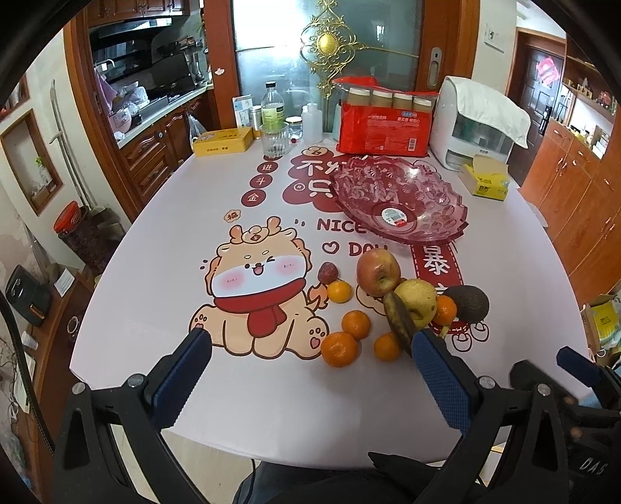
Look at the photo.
What's the distance to the point at x=429, y=452 from the camera position? Give it in centimetres. Tell me briefly.

I'd estimate 20.7 cm.

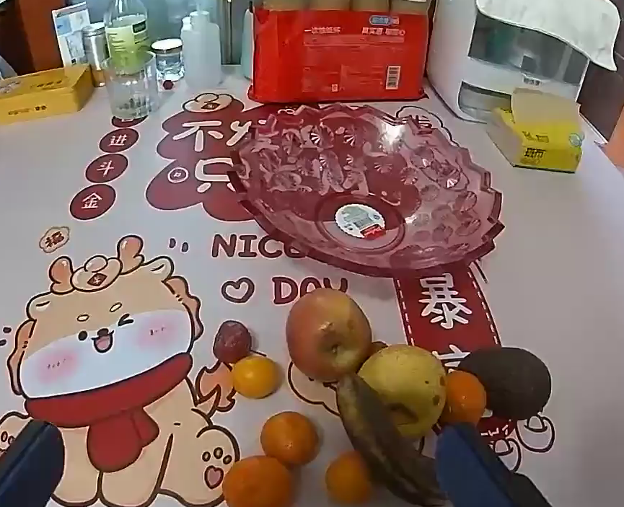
What's the distance to the point at x=239, y=384 from the camera position? Give it in centimetres. Tell me briefly.

I'd estimate 31.4 cm.

